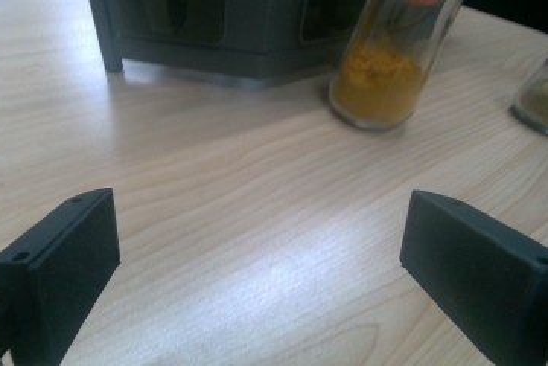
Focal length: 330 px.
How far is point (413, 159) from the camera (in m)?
0.240
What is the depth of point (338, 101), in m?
0.255
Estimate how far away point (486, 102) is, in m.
0.308
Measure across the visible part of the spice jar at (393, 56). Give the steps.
True span ~ 5.8 cm
Edges: (352, 38), (428, 72)
Span in the image = sqrt((428 - 352)**2 + (72 - 38)**2) = 83 px
